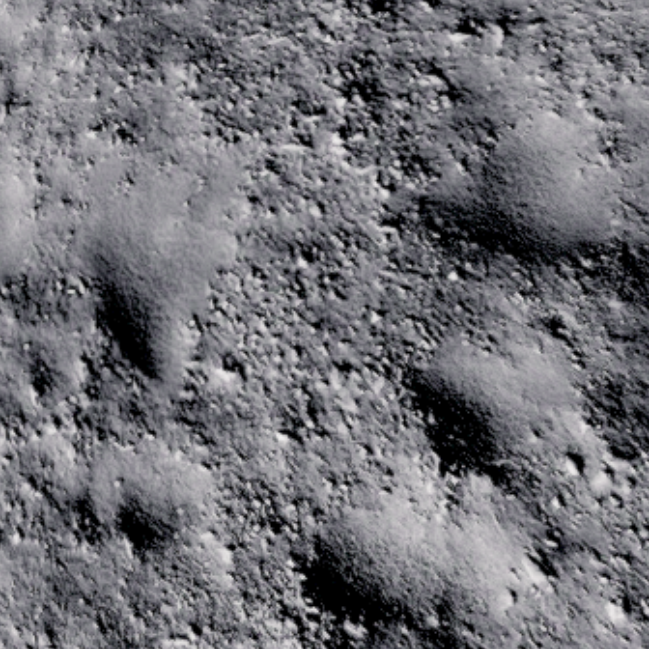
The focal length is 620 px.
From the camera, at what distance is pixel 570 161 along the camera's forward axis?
3.53 m

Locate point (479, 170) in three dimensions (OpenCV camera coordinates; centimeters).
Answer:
(95, -94, 371)

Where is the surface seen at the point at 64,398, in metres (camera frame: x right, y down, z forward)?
(-1.78, 0.50, 4.33)

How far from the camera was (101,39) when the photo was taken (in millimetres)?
5232

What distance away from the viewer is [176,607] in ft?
11.9

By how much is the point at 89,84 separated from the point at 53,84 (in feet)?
1.33

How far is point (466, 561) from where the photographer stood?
10.2 ft

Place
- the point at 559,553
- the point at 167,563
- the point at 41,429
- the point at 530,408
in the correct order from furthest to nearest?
1. the point at 41,429
2. the point at 167,563
3. the point at 530,408
4. the point at 559,553

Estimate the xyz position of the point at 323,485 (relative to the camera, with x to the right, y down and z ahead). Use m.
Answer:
(0.00, 0.90, 3.49)

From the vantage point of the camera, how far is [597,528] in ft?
9.63

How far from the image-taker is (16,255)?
4878 mm

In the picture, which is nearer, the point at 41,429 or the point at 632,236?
the point at 632,236

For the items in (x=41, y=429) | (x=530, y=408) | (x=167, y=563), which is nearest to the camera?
(x=530, y=408)

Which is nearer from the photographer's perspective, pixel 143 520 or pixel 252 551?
pixel 252 551

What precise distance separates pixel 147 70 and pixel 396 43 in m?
2.05

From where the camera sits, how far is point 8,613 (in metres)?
4.03

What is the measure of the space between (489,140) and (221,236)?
187cm

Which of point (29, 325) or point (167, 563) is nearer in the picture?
point (167, 563)

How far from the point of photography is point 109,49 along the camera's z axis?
16.9 feet

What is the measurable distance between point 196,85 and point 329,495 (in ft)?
10.5

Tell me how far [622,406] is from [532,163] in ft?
4.92

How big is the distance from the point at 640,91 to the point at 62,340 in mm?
4098

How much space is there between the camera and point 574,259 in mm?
3355
